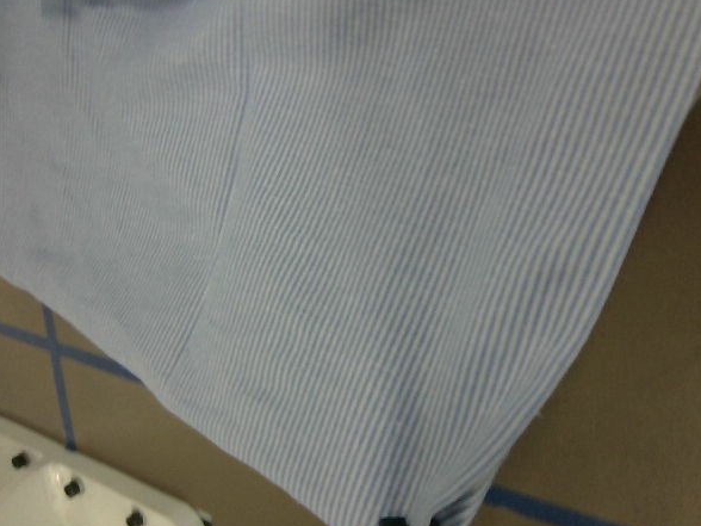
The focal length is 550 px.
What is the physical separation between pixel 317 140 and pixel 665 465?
0.554 ft

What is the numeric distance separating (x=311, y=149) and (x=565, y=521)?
172 mm

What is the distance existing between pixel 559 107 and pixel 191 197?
6.42 inches

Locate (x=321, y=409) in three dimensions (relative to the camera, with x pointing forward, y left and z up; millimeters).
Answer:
(206, 11, -55)

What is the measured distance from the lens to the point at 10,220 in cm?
33.8

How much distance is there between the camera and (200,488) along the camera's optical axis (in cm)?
32.2

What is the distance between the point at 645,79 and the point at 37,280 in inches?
12.81

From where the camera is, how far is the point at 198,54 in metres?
0.234

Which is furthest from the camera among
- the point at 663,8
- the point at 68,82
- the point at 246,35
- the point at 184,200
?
the point at 68,82

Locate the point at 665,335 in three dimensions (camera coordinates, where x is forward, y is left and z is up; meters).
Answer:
(0.176, -0.102, -0.023)

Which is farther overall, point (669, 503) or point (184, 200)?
point (184, 200)

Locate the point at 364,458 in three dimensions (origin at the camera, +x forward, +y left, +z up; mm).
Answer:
(186, -5, -66)

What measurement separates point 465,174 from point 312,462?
11.6cm

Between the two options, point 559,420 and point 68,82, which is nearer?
point 559,420

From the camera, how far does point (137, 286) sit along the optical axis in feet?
0.929

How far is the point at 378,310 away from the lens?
202 mm

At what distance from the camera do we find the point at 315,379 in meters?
0.212

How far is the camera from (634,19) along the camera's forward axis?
158 mm

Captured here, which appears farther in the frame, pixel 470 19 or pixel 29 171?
pixel 29 171

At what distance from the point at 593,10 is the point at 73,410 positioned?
14.67 inches

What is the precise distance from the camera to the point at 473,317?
182 mm

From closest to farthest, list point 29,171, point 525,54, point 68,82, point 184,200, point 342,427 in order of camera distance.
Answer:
point 525,54, point 342,427, point 184,200, point 68,82, point 29,171

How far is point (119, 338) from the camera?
0.944 feet
